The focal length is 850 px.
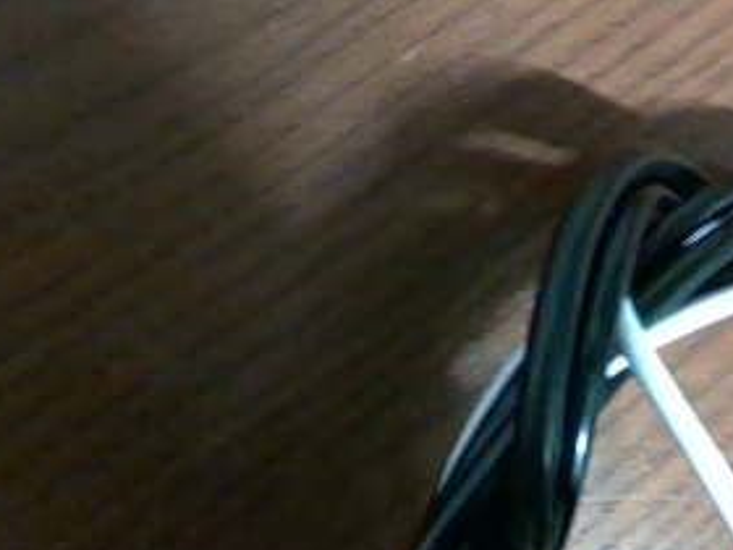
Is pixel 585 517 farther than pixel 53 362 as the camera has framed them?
Yes

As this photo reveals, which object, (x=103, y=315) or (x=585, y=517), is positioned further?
(x=585, y=517)

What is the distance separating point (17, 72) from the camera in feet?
0.295

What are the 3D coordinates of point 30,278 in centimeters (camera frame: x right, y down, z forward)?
(-3.4, 0.1, 9.1)

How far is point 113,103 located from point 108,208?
1.1cm

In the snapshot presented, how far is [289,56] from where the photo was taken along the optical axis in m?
0.098

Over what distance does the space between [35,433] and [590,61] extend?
7.9cm

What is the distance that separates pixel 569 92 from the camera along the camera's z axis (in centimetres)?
11.0

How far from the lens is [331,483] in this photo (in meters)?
0.102

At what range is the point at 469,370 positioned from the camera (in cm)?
10.7

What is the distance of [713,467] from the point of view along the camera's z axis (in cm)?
11.2

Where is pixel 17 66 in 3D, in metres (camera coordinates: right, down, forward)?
(-0.034, -0.020, 0.090)

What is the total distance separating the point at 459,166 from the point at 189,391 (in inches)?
1.63

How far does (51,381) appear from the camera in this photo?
0.092 m

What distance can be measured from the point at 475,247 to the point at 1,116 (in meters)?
0.053

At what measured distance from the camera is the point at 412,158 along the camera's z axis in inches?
4.07

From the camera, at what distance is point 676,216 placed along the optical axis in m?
0.103

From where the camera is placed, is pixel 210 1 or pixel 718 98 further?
pixel 718 98

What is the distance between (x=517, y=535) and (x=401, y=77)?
0.178ft

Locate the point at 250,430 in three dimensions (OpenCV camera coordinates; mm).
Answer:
(-13, 18, 99)
